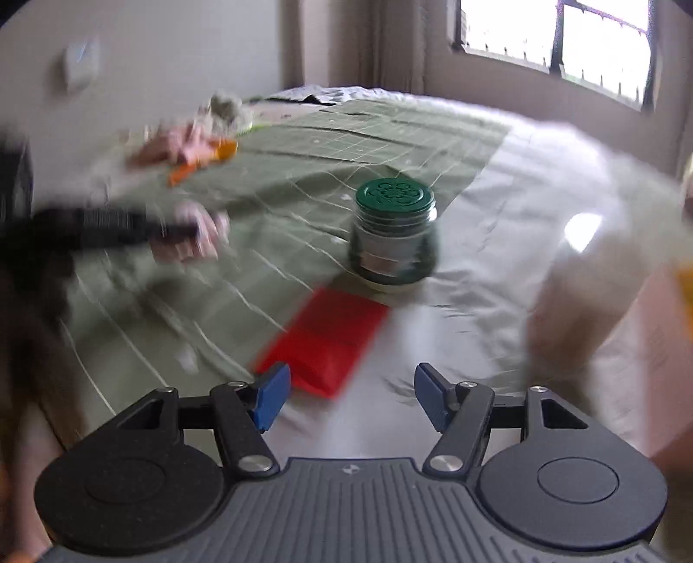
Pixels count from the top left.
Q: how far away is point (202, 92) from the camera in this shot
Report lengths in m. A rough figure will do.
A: Around 1.18 m.
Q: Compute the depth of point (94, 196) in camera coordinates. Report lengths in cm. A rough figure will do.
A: Estimated at 48 cm.
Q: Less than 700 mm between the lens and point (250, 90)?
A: no
